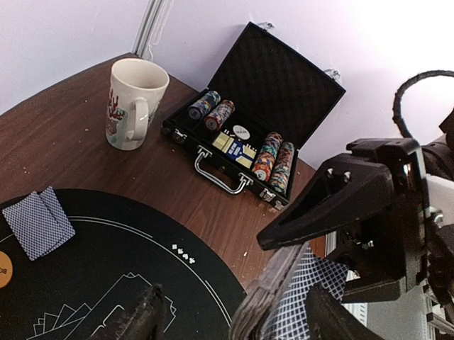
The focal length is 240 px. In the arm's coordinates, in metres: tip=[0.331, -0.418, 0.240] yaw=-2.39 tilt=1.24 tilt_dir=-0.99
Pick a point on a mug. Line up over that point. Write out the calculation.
Mug: pixel (140, 79)
Where the gripper would land: (236, 299)
Gap right in the picture ~ -0.126 m
Gap up in the picture ~ 0.335 m
Picture right, in the arm's axes = (cos(yaw), sin(yaw)) = (cos(-2.39), sin(-2.39)) = (-0.731, -0.683)
Picture up, in the arm's axes = (-sin(yaw), cos(yaw)) = (0.683, -0.731)
Move = gap right * picture right + gap up * picture up = -0.126 * (-0.731, -0.683) + 0.335 * (0.683, -0.731) = (0.321, -0.159) m
New position = tip + move = (0.331, -0.418) + (0.321, -0.159) = (0.652, -0.577) m
Length of the move = sqrt(0.321**2 + (-0.159)**2) = 0.358 m
Already lined up (within 0.02 m)? 0.358 >= 0.02, so no
